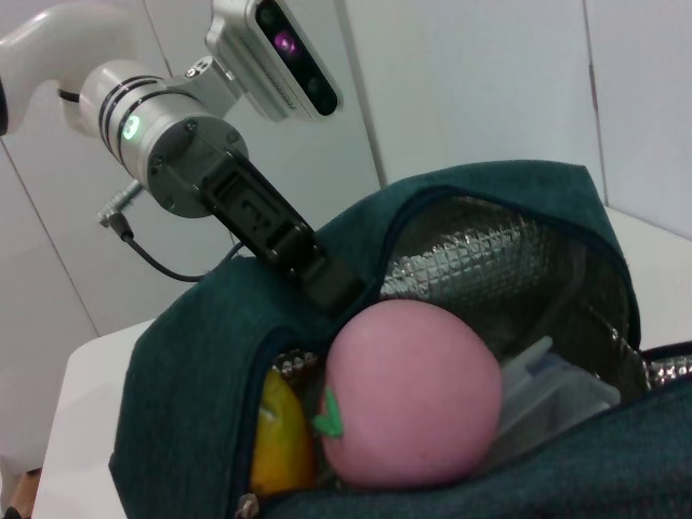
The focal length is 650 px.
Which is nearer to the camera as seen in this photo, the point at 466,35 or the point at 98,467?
the point at 98,467

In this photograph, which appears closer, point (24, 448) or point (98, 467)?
point (98, 467)

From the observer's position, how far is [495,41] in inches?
30.64

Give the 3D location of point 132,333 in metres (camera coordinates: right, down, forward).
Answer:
(-0.241, 0.077, 0.719)

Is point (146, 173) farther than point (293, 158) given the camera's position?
No

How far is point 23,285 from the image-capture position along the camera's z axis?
1491 millimetres

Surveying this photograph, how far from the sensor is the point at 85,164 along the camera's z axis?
4.599 ft

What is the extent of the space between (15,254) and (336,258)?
4.600ft

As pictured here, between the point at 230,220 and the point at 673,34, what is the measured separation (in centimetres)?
43.5

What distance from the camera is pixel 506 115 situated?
820 mm

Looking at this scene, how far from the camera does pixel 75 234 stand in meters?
1.46

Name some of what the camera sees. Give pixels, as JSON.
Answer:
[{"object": "yellow banana", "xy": [283, 434]}, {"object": "clear lunch box", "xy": [551, 383]}]

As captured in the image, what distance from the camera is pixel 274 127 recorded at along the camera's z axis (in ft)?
4.61

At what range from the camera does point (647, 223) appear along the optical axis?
651 millimetres

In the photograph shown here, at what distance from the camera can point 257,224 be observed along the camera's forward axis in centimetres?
27.2

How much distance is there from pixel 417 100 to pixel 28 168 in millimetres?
847

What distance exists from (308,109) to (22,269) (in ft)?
4.21

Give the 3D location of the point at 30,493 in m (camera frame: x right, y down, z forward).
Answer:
(-0.814, 0.582, 1.666)
